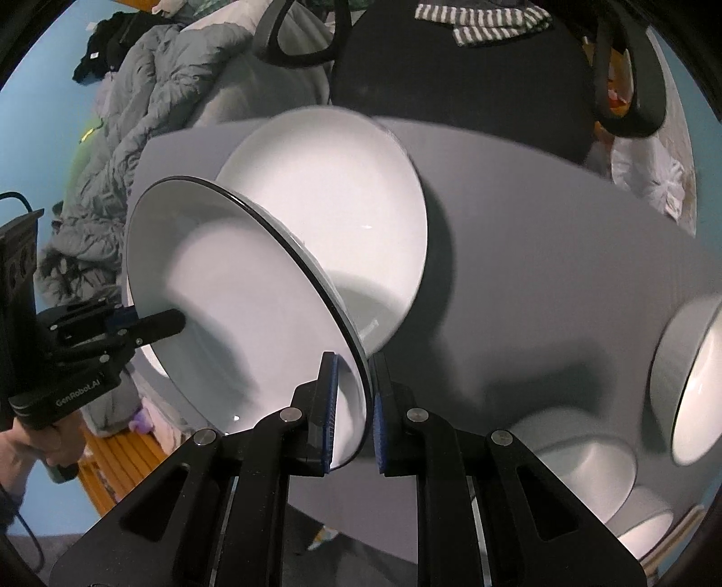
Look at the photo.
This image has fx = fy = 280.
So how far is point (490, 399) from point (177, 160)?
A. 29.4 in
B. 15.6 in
B
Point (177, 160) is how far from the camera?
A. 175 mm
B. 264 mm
B
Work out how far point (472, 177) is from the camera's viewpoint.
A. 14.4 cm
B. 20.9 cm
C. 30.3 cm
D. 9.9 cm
A
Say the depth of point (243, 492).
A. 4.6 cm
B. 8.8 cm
A
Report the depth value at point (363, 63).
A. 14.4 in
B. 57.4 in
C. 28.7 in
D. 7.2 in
A
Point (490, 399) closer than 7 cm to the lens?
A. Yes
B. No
B
